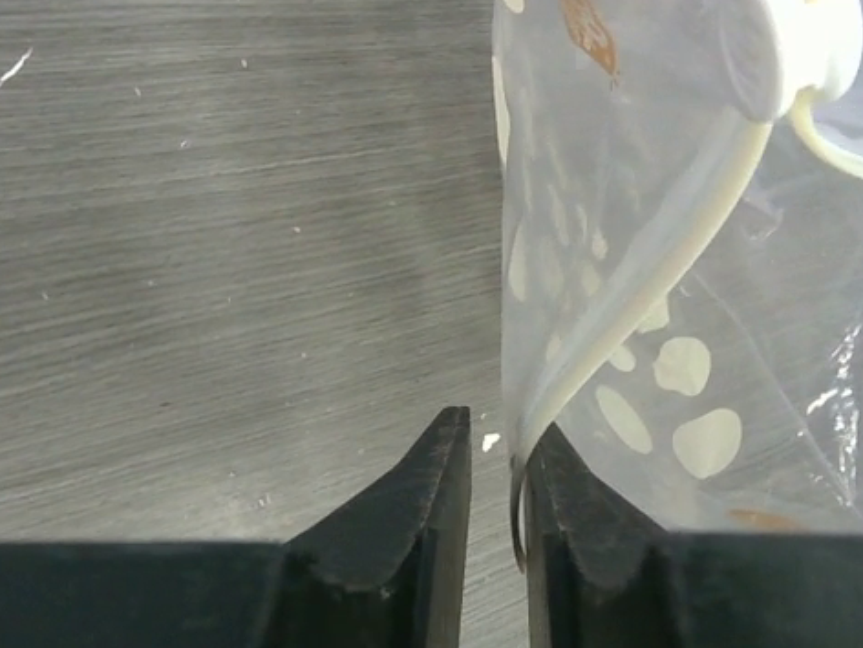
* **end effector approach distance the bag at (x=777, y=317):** 20.5 cm
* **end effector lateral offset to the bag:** right by 16.7 cm
